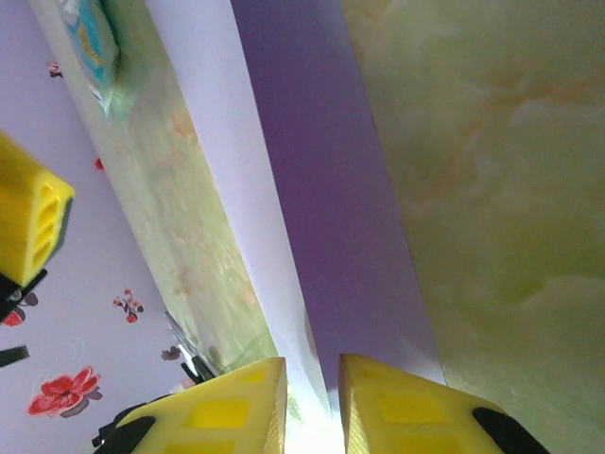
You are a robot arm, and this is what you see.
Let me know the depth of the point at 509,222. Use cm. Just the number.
6.3
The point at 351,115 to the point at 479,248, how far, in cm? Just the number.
3.8
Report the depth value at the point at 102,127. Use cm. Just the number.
43.1
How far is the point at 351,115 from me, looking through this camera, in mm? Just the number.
80
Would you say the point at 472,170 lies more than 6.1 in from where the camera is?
no
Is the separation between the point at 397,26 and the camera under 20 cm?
yes
